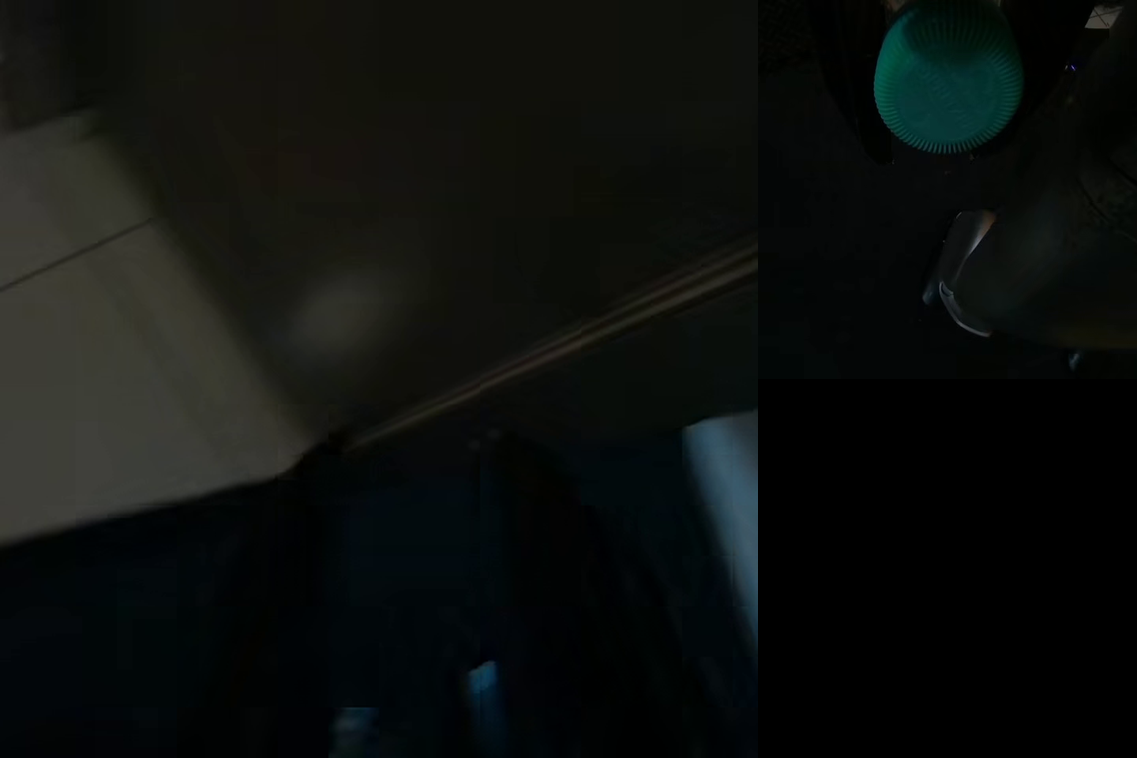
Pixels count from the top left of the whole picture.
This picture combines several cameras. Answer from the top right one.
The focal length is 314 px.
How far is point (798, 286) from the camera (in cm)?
55.8
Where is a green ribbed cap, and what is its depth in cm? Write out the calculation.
Location: (948, 76)
Edge pixels: (875, 77), (1023, 77)
Size in the image = 1023 − 875 = 148 px
Actual size ≈ 3.2 cm
Depth = focal length × actual size / size in the image = 314 × 3.2 / 148 = 6.8 cm
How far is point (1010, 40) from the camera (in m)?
0.065
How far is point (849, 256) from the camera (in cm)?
57.3
